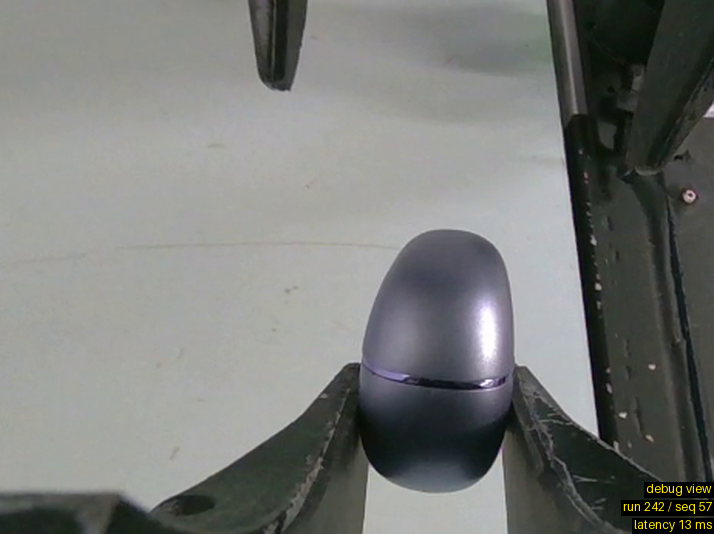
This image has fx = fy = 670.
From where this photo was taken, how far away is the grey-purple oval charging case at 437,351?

4.4 inches

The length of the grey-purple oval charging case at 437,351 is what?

1.9 inches

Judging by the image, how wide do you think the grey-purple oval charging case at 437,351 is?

1.1 inches

